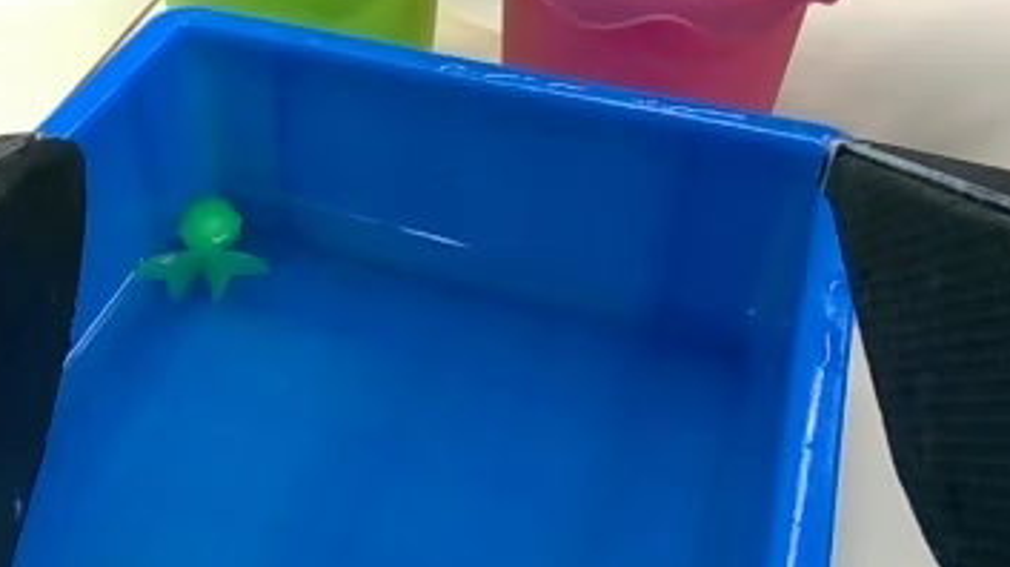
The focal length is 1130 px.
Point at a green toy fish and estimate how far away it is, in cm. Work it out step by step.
Pixel: (207, 227)
Opposite edges: (153, 280), (238, 232)
Size in pixels = sqrt((238 - 153)^2 + (280 - 232)^2) = 98 px
True size ≈ 2.8 cm
Depth = focal length * true size / size in pixels = 1130 * 2.8 / 98 = 32.3 cm
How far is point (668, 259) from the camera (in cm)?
29.3
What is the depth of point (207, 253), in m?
0.331
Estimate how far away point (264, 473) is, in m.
0.278
